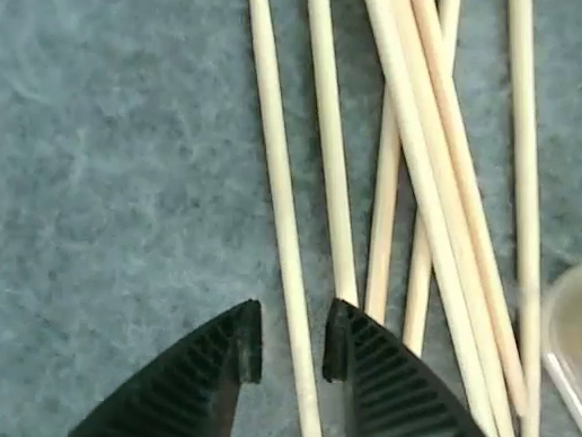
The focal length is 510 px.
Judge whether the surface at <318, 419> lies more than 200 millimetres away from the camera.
No
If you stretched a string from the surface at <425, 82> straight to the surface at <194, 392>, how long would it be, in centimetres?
It comes to 9.8 centimetres.
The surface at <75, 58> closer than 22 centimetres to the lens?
Yes
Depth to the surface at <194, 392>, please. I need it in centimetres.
Somewhere near 9.6 centimetres.
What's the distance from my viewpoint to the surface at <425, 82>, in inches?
5.4 inches from the camera.
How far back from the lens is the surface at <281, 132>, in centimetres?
Somewhere near 13.8 centimetres.
